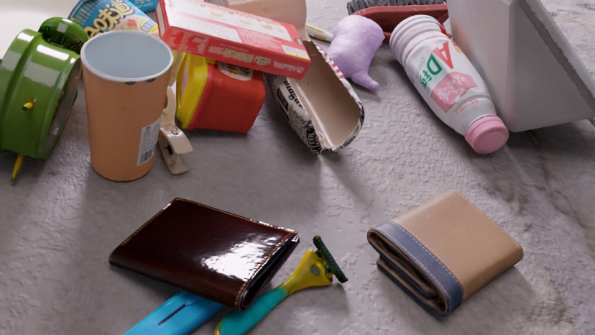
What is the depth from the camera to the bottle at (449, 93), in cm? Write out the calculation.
Opposite edges: (402, 20), (498, 150)
Physical size across the line of sight ≈ 18.5 cm
Apparent size = √((498 - 402)² + (150 - 20)²) = 162 px
Focal length ≈ 660 px
Distance = focal length × physical size / apparent size = 660 × 18.5 / 162 = 75.4 cm
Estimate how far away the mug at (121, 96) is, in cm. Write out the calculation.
Opposite edges: (121, 30), (135, 180)
Physical size across the line of sight ≈ 13.5 cm
Apparent size = √((135 - 121)² + (180 - 30)²) = 151 px
Distance = focal length × physical size / apparent size = 660 × 13.5 / 151 = 59.0 cm
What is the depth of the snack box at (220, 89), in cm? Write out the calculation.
Opposite edges: (176, 93), (266, 93)
Physical size across the line of sight ≈ 9.3 cm
Apparent size = 266 - 176 = 90 px
Distance = focal length × physical size / apparent size = 660 × 9.3 / 90 = 68.2 cm
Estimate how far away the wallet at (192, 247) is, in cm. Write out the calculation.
Opposite edges: (109, 262), (298, 238)
Physical size across the line of sight ≈ 15.1 cm
Apparent size = √((298 - 109)² + (262 - 238)²) = 191 px
Distance = focal length × physical size / apparent size = 660 × 15.1 / 191 = 52.2 cm
